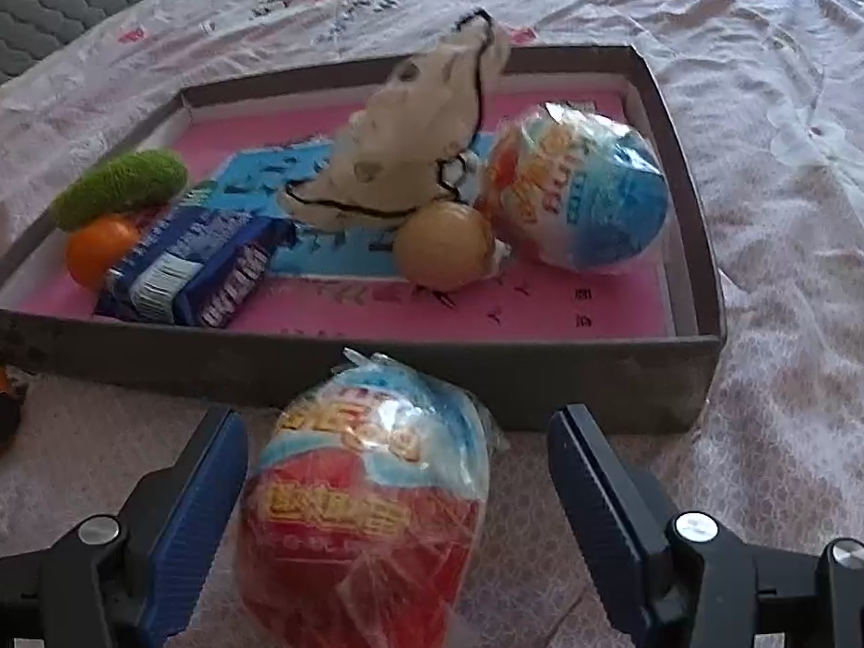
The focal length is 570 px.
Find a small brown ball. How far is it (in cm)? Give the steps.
Position in the image: (445, 245)
Edges: (393, 246), (494, 246)
Size in pixels = 494 - 393 = 101 px
Actual size ~ 3.4 cm
Distance from the camera = focal length * actual size / size in pixels = 570 * 3.4 / 101 = 19.2 cm
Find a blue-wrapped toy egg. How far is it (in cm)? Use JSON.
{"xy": [573, 191], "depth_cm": 16.4}
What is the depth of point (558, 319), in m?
0.179
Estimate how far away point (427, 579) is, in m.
0.094
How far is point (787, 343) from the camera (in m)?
0.156
